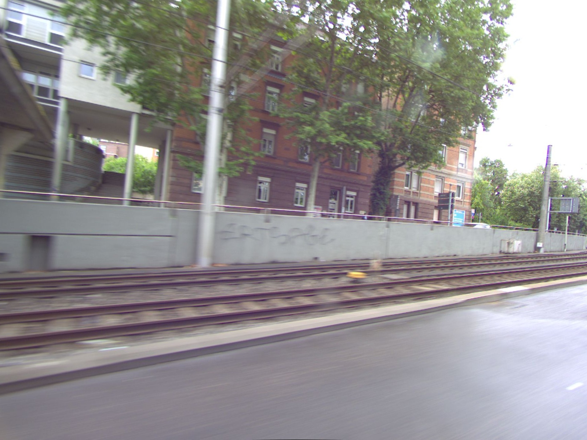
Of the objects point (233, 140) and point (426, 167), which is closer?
point (233, 140)

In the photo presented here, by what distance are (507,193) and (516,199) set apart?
1987 millimetres

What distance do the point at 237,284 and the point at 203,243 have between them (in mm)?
3618

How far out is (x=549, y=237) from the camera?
2911cm

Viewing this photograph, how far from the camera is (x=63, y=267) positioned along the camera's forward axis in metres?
10.2

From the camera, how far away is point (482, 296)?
24.3ft

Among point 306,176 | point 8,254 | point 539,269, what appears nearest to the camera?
point 8,254

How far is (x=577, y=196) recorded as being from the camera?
227ft

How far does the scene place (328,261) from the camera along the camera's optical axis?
45.1ft

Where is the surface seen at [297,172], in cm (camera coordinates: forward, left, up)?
(3112, -33, 393)

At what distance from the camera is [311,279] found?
9.76 metres

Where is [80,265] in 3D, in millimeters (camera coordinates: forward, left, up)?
(10544, 6164, -1268)

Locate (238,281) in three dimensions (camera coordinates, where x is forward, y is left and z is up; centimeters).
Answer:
(934, 143, -152)

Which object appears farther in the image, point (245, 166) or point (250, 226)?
point (245, 166)

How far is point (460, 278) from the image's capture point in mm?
11282

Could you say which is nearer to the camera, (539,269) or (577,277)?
(577,277)

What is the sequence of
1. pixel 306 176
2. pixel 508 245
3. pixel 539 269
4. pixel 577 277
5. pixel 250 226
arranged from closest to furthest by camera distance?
1. pixel 577 277
2. pixel 250 226
3. pixel 539 269
4. pixel 508 245
5. pixel 306 176

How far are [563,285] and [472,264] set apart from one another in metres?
4.92

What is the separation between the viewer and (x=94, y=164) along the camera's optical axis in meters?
28.6

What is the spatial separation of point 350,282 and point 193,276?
4.34 metres

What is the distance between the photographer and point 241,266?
11834mm

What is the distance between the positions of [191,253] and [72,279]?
389cm

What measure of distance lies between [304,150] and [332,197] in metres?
8.40
